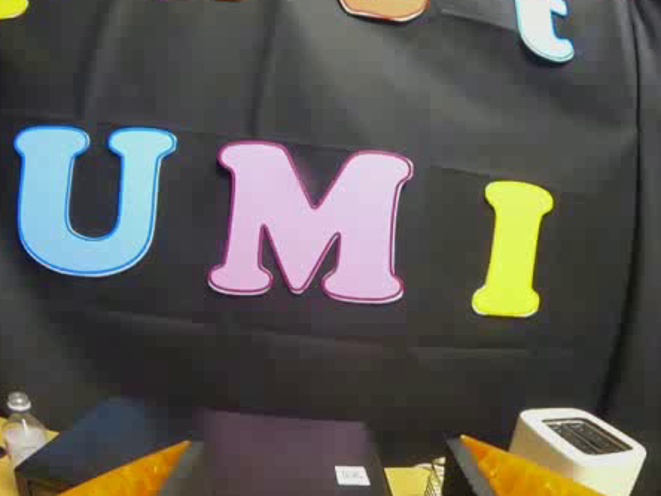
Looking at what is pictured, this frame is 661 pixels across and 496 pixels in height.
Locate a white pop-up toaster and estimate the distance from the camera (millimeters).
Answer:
(579,449), 489 millimeters

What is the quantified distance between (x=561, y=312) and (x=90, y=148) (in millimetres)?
1032

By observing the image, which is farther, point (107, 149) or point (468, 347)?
point (468, 347)

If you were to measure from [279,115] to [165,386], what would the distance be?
0.613m

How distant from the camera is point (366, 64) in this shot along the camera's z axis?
0.916 m

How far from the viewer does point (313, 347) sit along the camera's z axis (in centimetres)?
87.3

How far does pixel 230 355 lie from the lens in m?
0.849

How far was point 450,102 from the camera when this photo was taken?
0.945 m

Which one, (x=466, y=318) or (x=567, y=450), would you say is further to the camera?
(x=466, y=318)

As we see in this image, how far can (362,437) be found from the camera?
48.5 centimetres

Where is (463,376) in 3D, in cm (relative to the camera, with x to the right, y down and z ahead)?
(26.8, 29.5, 92.4)

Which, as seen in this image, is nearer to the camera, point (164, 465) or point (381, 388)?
point (164, 465)

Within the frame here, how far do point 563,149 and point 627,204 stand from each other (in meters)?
0.233

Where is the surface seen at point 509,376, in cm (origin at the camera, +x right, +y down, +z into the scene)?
(37.7, 30.8, 94.4)

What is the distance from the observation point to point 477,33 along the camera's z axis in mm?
970

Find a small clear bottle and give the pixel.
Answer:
[23, 426]

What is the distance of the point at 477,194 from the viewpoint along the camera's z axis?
0.943 meters

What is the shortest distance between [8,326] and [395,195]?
2.601 feet

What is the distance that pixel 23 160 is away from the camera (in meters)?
0.776
